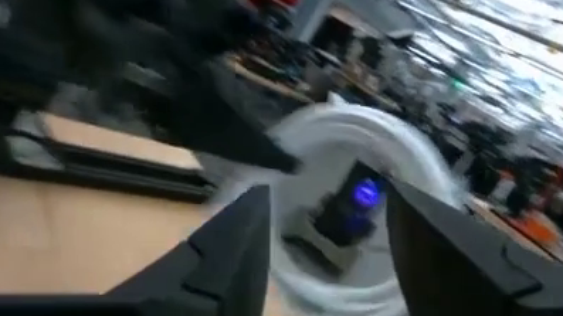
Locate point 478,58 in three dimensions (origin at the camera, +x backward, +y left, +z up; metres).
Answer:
(-4.724, -2.076, 1.045)

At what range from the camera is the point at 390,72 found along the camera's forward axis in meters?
4.933

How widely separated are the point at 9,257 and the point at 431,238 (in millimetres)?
457

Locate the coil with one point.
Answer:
(360, 169)

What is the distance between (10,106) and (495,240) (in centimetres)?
54.2

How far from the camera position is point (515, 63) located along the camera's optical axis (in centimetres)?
448.7

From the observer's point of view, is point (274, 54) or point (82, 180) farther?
point (274, 54)

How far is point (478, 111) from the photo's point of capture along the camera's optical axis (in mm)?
4631

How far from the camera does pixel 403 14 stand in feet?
16.445

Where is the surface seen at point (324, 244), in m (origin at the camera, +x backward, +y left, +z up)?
(-2.792, -0.255, -0.514)

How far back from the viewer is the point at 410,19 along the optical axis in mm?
5002

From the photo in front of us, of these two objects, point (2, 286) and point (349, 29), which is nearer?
point (2, 286)

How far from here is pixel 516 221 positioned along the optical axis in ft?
8.485

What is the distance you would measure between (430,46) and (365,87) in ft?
2.794

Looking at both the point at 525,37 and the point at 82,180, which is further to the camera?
the point at 525,37

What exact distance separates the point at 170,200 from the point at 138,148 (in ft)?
0.421

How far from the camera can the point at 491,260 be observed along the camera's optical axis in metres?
0.067

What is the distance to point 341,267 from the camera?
278.6 centimetres
